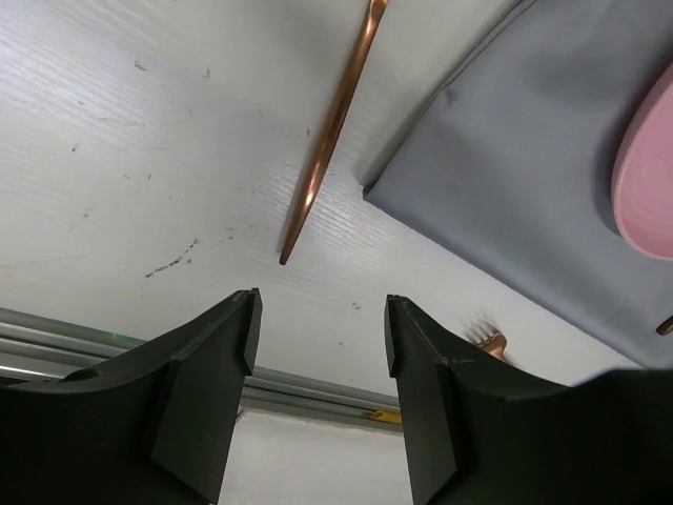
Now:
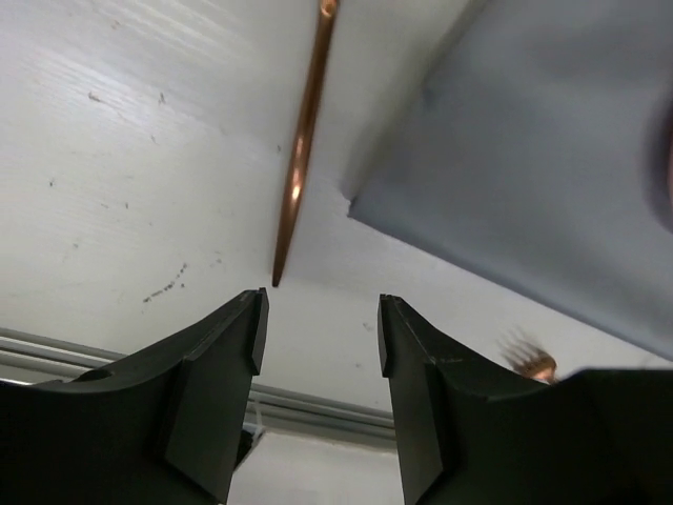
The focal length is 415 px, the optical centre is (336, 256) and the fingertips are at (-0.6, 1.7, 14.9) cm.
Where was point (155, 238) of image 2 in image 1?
[171, 211]
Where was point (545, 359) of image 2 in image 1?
[498, 337]
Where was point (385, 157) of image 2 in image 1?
[404, 147]
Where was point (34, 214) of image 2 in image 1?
[47, 180]
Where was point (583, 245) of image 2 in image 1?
[546, 236]
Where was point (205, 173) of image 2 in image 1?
[235, 149]
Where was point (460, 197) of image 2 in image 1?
[460, 188]
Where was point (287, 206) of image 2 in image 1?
[307, 188]
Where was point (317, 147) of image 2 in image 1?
[342, 135]
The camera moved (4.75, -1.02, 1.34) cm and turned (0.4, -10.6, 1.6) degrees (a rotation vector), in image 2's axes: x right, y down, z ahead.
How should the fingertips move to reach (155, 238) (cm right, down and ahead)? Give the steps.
Match in image 1: (171, 211)
Lens distortion: small
With the camera's turn undone = (171, 211) rotated by (-0.4, 10.6, -1.6) degrees = (254, 220)
Shift in x = 254 - 155 = 99 px
Pixels from centre = 254 - 336 = -82 px
Depth = (focal length * move right - pixels from centre * move ahead) / shift = (415 * 4.75 - (-82) * 1.34) / 99 = (1971.25 - (-109.88)) / 99 = 2081.13 / 99 = 21.0 cm
Right of the camera = (x - centre x) * depth / focal length = (155 - 336) * 21.0 / 415 = -9.2 cm
Down from the camera = (y - centre y) * depth / focal length = (238 - 256) * 21.0 / 415 = -0.9 cm
From the fingertips = (right, down, depth) - fingertips = (-9.2, -0.9, 21.0) - (-0.6, 1.7, 14.9) = (-8.6, -2.6, 6.1) cm
Is that point where the fingertips would close? no
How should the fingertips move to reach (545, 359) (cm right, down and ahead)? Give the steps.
Match in image 1: (498, 337)
Lens distortion: small
With the camera's turn undone = (498, 337) rotated by (-0.4, 10.6, -1.6) degrees = (597, 342)
Shift in x = 597 - 545 = 52 px
Pixels from centre = 597 - 336 = 261 px
Depth = (focal length * move right - pixels from centre * move ahead) / shift = (415 * 4.75 - 261 * 1.34) / 52 = (1971.25 - 349.74) / 52 = 1621.51 / 52 = 31.2 cm
Right of the camera: about 15.9 cm
Down from the camera: about 7.8 cm
From the fingertips = (right, down, depth) - fingertips = (15.9, 7.8, 31.2) - (-0.6, 1.7, 14.9) = (16.5, 6.1, 16.3) cm
Is that point where the fingertips would close? no
